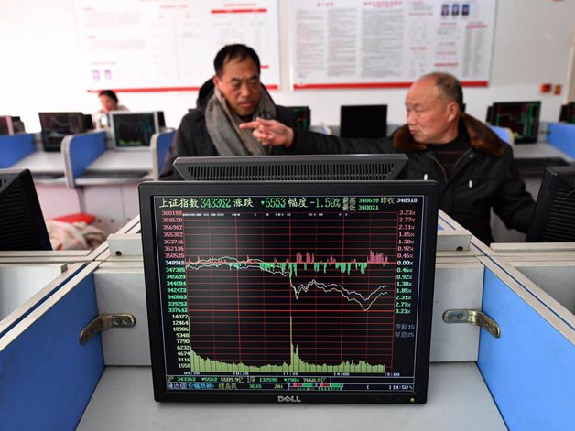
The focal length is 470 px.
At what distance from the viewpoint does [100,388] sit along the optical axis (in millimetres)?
818

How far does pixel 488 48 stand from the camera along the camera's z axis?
451 cm

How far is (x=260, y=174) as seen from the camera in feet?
2.84

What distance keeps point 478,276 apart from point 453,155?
1158mm

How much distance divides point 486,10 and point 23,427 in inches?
195

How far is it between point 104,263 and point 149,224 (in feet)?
0.79

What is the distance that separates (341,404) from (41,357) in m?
0.45

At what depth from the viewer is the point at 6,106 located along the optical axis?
490cm

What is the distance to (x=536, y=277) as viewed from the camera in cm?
82

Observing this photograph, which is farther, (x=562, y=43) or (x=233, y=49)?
(x=562, y=43)

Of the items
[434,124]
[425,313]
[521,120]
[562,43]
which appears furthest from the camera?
[562,43]

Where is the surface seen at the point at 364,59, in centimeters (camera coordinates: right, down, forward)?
(77, -154, 461)

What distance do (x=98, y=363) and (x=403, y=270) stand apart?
561mm

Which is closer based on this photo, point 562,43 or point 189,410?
point 189,410

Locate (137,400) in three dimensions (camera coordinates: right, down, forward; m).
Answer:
(-0.25, 0.31, 0.78)

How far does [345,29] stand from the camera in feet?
14.9

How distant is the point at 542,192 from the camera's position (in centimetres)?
93

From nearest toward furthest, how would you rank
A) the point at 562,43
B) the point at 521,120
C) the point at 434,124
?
the point at 434,124 < the point at 521,120 < the point at 562,43

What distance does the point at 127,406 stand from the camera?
2.53ft

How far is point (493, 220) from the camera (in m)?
3.12

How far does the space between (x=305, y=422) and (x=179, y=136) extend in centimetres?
154

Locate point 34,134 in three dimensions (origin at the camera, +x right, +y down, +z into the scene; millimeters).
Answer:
(-1938, -617, 3607)

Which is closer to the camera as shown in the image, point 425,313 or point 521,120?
point 425,313
